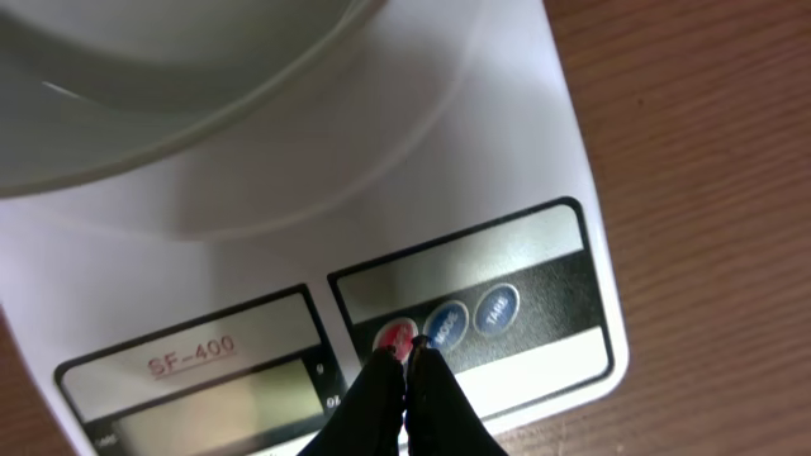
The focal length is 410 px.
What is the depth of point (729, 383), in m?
0.136
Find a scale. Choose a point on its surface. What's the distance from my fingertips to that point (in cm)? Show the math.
Where the fingertips would meet: at (404, 374), depth: about 9.5 cm
Scale: at (378, 219), depth: about 10.3 cm
Forward = object depth - fingertip depth = 10.3 - 9.5 = 0.8 cm
Right of the fingertips: about -0.7 cm
Down from the fingertips: about -3.6 cm
Distance = sqrt(forward^2 + right^2 + down^2) = sqrt(0.8^2 + (-0.7)^2 + (-3.6)^2) = 3.8 cm
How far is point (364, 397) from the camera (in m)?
0.072
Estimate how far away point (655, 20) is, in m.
0.126
